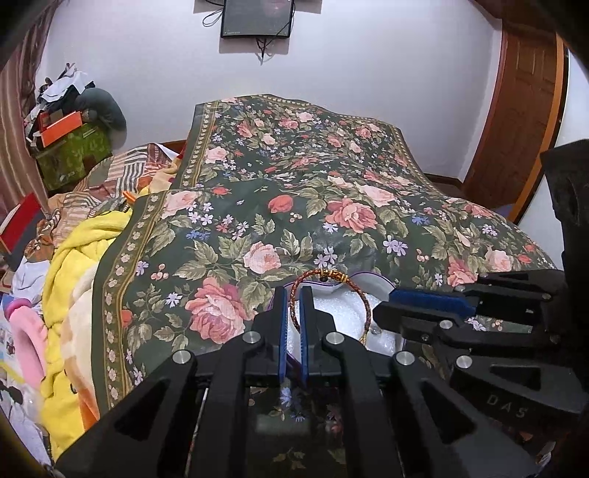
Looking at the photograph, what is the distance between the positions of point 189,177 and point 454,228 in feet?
1.56

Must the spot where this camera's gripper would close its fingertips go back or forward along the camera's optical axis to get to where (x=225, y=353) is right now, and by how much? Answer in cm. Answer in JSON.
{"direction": "back", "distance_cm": 6.3}

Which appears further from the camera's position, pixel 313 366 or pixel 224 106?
pixel 224 106

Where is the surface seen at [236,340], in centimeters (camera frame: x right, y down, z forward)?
(-2.2, 3.8, 7.5)

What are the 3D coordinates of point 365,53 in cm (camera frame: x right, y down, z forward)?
(45.8, -120.0, 106.3)

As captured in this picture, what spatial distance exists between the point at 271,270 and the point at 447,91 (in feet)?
6.71

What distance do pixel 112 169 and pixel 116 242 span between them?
769mm

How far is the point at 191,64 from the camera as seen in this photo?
0.96m

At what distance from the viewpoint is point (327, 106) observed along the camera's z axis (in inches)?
52.31

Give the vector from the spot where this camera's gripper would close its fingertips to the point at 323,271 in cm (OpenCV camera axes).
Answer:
(2.0, -1.0, 3.0)

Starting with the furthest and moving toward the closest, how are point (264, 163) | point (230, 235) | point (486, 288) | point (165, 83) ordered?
point (165, 83), point (264, 163), point (230, 235), point (486, 288)

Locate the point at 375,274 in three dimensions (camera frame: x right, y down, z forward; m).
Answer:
(0.063, 0.029, 0.170)

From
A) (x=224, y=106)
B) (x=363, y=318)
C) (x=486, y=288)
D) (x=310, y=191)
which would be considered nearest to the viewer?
(x=486, y=288)

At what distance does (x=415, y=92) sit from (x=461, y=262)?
66.26 inches

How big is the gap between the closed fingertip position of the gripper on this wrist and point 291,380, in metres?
0.07

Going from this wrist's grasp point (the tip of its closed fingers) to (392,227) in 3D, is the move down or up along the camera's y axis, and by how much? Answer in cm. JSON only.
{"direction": "up", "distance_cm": 4.6}

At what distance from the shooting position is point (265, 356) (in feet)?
0.24

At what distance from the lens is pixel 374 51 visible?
1.05 metres

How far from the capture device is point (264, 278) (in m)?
0.19

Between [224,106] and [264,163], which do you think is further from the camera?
[224,106]

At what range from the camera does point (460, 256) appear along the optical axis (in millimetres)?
227

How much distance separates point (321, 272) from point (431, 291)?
0.256 feet

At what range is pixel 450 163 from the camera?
177.1 cm

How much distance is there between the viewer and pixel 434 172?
72.40 inches

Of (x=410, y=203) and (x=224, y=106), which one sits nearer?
(x=410, y=203)

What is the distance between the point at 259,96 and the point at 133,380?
31.54 inches

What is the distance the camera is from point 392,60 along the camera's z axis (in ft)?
3.59
